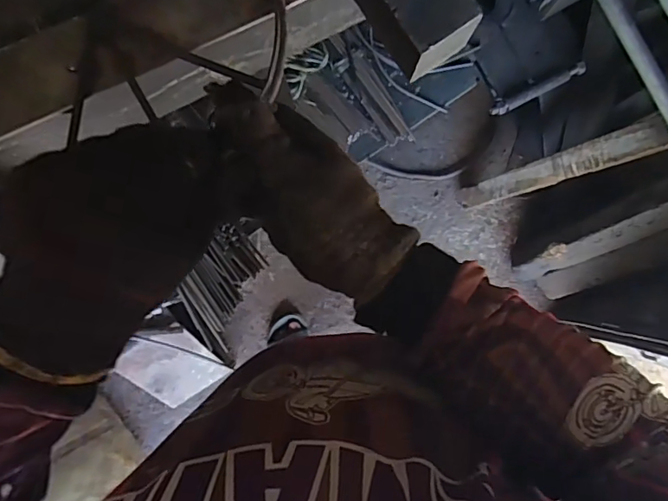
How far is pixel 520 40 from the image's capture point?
904 mm

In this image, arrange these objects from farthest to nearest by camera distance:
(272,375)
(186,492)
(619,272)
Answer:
1. (619,272)
2. (272,375)
3. (186,492)

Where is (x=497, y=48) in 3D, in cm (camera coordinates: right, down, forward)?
(30.2, -36.9, 91.4)

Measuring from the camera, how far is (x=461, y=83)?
3.048 ft

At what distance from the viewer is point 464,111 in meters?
1.258

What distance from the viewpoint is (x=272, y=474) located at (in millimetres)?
248

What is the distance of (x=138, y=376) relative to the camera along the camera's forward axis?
1096 mm

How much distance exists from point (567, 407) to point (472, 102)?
1087mm

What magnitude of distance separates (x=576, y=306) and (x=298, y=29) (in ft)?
3.259

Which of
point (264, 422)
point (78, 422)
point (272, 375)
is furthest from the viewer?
point (78, 422)

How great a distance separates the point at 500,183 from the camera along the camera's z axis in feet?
3.828

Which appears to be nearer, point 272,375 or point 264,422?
point 264,422

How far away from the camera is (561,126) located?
115.2 centimetres

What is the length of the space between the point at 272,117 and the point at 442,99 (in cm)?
69.1

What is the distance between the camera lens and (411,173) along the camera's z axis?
1.334 meters

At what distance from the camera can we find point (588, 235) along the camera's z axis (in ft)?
3.345

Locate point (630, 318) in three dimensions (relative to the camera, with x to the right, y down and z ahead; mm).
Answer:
(657, 150, 1051)

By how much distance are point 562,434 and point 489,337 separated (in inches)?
2.75

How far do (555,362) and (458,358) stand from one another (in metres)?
0.059

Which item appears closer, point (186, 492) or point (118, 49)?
point (186, 492)

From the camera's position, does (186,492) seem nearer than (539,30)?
Yes

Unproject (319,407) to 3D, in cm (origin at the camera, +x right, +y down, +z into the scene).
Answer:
(-0.7, 9.1, 29.8)

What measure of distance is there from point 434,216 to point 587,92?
1.493ft
